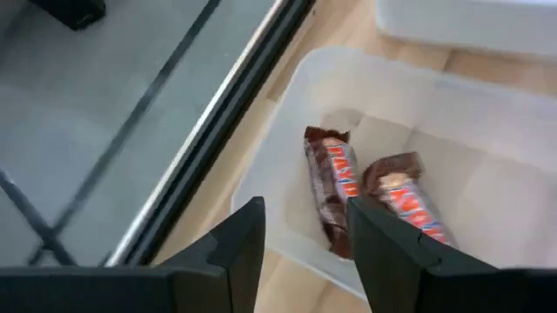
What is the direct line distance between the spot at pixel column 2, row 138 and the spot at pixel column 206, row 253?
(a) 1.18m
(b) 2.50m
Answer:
(b)
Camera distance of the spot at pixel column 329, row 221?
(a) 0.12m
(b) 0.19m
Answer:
(b)
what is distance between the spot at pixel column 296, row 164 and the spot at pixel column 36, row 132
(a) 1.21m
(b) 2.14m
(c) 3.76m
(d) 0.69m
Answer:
(b)
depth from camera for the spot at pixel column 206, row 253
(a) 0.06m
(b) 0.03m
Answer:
(a)
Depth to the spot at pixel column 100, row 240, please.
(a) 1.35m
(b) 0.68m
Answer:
(a)
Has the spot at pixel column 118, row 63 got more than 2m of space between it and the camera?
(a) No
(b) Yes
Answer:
(a)
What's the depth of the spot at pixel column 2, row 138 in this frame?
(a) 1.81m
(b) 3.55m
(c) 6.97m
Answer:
(a)
